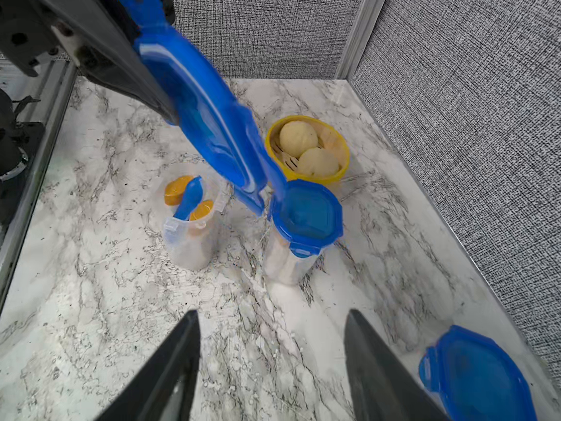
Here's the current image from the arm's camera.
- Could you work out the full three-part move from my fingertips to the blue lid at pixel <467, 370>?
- Right 17.7 centimeters, down 17.2 centimeters, forward 8.4 centimeters.
